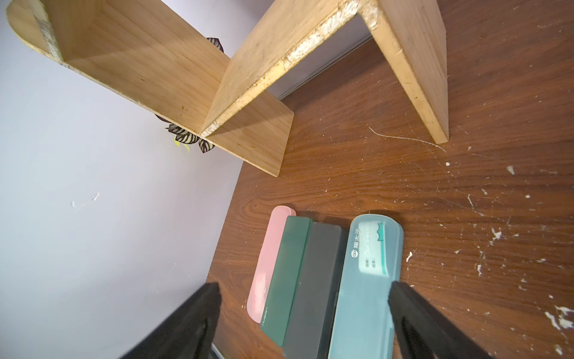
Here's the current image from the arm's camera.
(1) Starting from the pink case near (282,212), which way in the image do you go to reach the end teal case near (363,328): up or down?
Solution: down
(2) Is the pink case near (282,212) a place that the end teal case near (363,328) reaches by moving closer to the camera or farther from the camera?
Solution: farther
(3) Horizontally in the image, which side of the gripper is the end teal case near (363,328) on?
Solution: right
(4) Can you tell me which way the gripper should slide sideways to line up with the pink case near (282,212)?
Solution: left
